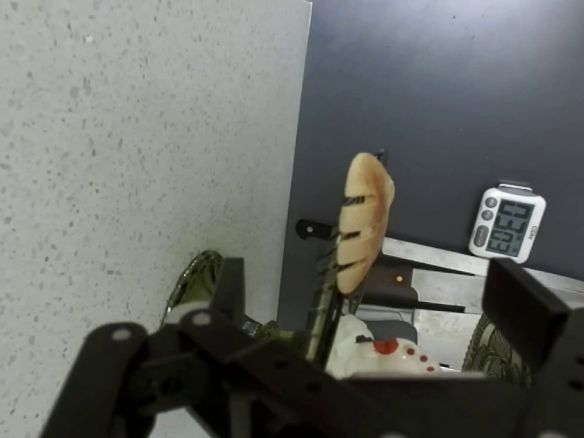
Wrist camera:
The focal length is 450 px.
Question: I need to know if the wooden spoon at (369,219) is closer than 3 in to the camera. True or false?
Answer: false

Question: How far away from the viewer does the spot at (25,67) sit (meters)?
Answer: around 0.156 m

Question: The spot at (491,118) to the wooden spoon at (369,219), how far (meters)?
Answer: around 0.378 m

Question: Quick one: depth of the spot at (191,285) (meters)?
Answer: around 0.318 m

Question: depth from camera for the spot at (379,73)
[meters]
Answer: around 0.504 m

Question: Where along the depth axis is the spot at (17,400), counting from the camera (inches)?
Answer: around 7.2 in

